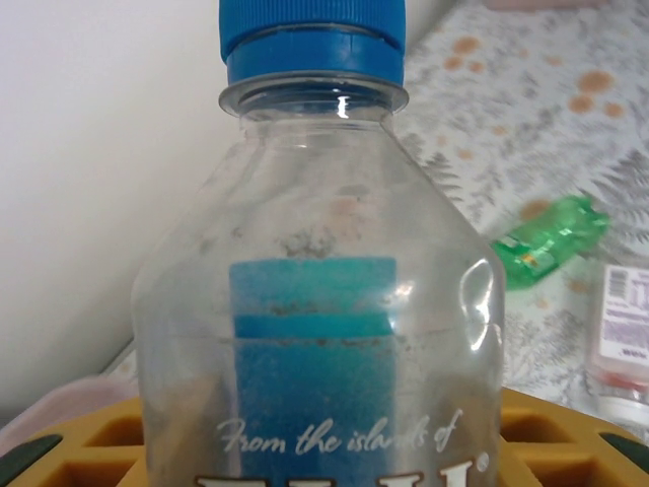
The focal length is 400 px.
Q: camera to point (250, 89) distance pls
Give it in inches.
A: 2.8
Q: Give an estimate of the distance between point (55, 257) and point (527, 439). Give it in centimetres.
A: 58.1
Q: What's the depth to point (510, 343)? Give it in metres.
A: 0.433
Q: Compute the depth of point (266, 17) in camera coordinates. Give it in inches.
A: 2.6
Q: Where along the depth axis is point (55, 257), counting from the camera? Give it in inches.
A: 20.1
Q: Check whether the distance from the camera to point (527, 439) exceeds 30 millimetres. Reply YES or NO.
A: YES
